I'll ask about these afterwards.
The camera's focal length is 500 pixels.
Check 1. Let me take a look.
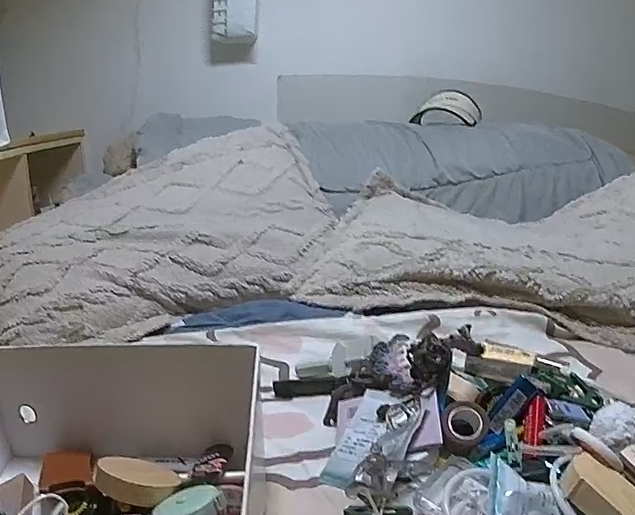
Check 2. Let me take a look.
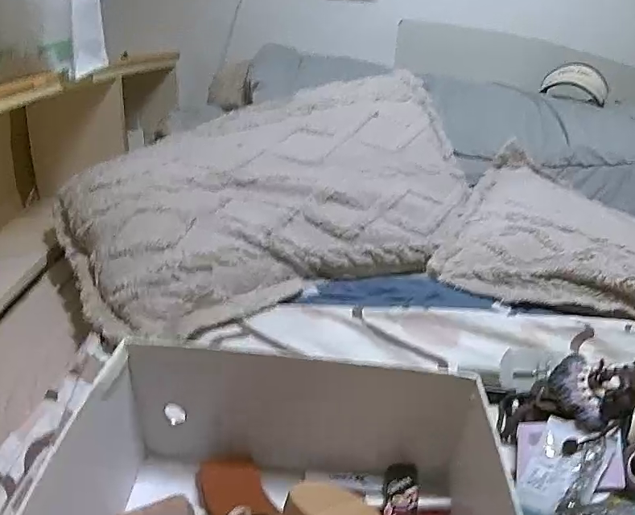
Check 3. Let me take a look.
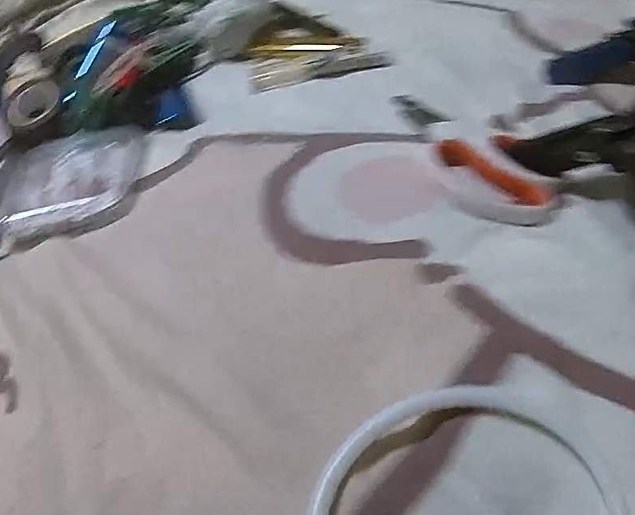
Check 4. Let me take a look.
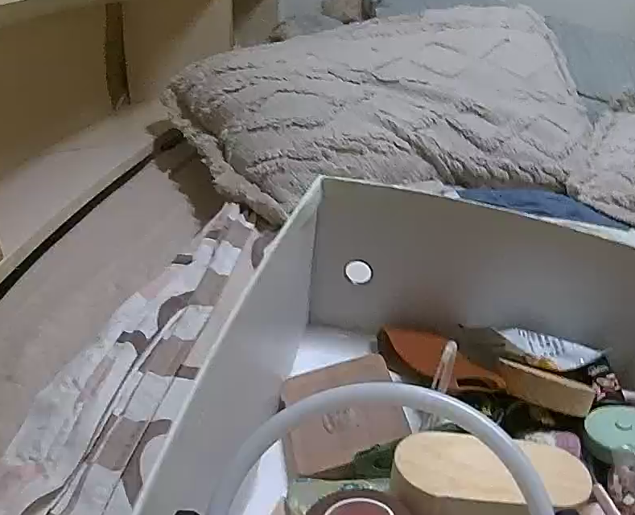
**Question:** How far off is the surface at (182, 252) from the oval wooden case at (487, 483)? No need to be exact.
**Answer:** Approximately 33 cm

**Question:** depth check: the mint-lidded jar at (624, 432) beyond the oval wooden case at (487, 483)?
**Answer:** Yes

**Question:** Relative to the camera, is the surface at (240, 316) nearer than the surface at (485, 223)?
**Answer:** Yes

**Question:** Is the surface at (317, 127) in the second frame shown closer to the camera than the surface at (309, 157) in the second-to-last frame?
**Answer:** No

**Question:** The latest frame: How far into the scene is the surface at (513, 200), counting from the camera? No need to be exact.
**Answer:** Approximately 59 cm

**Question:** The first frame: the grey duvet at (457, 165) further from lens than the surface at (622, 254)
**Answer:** Yes

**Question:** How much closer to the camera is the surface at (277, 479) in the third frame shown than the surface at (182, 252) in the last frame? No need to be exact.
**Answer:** 31 cm

